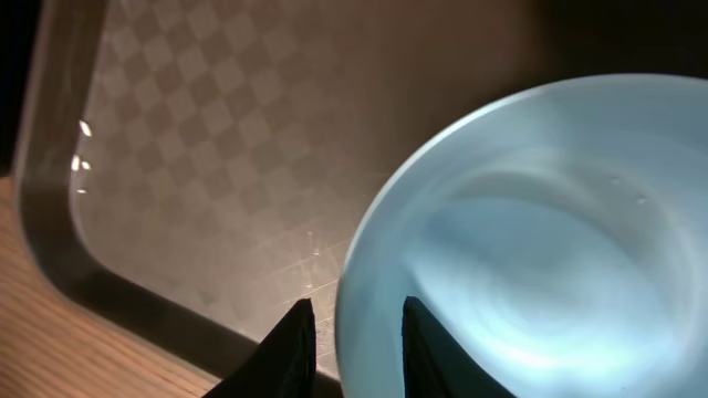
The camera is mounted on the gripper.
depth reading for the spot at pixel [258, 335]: 15 cm
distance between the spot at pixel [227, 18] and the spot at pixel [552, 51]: 12 cm
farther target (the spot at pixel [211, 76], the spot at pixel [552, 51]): the spot at pixel [211, 76]
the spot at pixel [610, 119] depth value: 9 cm
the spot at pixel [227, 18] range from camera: 14 cm
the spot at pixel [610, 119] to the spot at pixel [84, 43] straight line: 20 cm
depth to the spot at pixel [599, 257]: 11 cm
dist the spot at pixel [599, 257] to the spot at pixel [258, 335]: 13 cm
